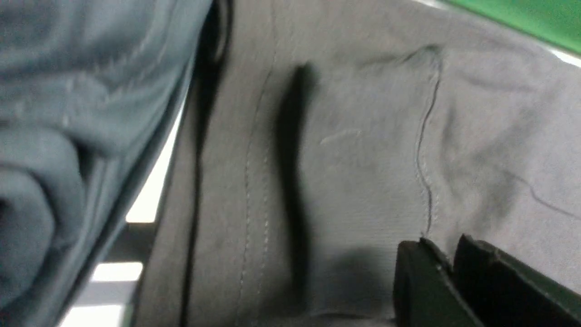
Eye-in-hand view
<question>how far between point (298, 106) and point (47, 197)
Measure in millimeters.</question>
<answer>87 mm.</answer>
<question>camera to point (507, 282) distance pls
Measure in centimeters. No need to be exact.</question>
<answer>9 cm.</answer>
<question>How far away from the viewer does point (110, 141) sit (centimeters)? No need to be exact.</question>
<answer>9 cm.</answer>
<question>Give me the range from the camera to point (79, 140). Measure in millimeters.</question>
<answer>80 mm.</answer>
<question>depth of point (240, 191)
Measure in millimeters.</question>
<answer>133 mm.</answer>
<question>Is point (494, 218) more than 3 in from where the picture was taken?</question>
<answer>Yes.</answer>
